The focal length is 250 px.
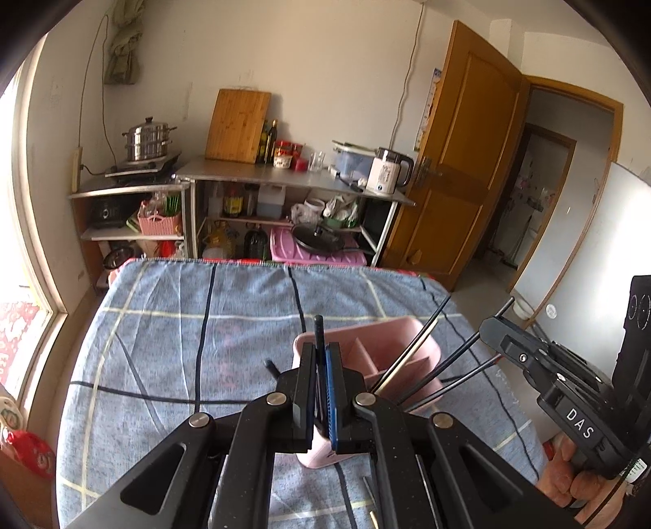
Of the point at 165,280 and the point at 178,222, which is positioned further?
the point at 178,222

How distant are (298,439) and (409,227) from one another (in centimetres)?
154.3

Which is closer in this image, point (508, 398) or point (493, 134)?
point (508, 398)

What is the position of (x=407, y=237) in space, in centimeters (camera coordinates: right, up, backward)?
(53.7, 30.1, -149.6)

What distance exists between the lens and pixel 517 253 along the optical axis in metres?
3.09

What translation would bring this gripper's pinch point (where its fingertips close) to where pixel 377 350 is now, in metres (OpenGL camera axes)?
(0.062, -0.039, -0.139)

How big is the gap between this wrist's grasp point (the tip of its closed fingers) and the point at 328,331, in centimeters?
10.2

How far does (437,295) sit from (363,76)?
139.9 cm

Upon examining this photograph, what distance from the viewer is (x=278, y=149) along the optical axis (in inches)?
49.72

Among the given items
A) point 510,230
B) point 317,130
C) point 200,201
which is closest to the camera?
point 200,201

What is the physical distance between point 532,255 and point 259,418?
306.0 cm

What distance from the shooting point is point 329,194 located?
1523 millimetres

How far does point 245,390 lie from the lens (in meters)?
0.30

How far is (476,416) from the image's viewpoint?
315 millimetres

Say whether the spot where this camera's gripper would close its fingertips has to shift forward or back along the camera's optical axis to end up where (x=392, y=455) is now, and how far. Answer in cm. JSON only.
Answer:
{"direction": "back", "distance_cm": 7.6}

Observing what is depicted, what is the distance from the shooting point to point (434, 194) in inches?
52.50

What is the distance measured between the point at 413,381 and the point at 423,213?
4.486 feet

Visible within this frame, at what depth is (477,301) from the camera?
2.00 meters

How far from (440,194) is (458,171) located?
197 mm

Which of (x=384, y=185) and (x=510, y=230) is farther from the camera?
(x=510, y=230)

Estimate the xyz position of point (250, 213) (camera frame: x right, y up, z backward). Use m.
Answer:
(-0.435, 0.430, -1.425)

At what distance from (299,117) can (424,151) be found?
740 millimetres

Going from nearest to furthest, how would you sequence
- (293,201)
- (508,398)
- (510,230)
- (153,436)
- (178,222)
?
(153,436)
(508,398)
(178,222)
(293,201)
(510,230)

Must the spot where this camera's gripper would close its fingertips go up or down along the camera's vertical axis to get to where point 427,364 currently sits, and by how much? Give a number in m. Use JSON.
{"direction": "down", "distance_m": 0.054}

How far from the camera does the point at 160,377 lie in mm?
271

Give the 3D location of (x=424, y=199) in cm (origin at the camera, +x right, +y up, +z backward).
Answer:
(61.1, 50.9, -134.5)

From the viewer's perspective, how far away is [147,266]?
0.43m
